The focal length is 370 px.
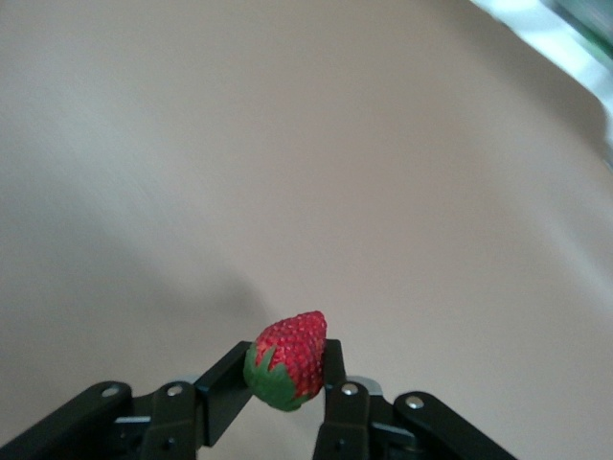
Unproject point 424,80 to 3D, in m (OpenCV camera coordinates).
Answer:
(0.085, -0.112, 0.271)

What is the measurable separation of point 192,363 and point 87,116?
0.161 m

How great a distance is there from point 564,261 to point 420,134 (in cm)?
13.4

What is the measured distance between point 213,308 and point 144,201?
0.246ft

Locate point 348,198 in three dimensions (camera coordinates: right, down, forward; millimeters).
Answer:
(25, -23, 240)

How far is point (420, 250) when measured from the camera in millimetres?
240

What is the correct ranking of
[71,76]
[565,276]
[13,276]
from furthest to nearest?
[565,276] → [71,76] → [13,276]

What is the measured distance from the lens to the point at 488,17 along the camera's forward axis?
0.968ft

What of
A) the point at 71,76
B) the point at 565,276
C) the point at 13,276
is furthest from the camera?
the point at 565,276

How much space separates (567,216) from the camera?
26.5 centimetres

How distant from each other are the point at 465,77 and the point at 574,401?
0.234 metres

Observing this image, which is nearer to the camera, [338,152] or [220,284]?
[220,284]

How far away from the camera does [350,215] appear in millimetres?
238

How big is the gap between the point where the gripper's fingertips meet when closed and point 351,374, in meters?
0.064

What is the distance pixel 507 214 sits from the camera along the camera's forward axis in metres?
0.257

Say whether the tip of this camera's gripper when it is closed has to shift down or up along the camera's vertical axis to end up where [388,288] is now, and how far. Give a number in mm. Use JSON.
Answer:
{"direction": "up", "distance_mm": 28}

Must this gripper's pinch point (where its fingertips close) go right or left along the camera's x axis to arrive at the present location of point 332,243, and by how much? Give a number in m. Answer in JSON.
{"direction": "right", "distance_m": 0.025}

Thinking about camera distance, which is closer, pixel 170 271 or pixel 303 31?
pixel 170 271

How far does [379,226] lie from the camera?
0.239 metres

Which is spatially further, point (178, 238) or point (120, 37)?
point (120, 37)

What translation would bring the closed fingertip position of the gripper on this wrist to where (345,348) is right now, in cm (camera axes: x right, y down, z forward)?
(3.1, 0.5, 5.4)

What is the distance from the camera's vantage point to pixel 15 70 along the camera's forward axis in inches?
8.79

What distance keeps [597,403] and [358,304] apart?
16.8cm

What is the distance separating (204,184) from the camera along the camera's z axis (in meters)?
0.226

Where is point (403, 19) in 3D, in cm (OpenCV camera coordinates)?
(7.2, -16.4, 28.1)

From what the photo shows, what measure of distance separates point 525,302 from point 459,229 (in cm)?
6.4

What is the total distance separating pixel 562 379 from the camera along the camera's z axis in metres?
0.236
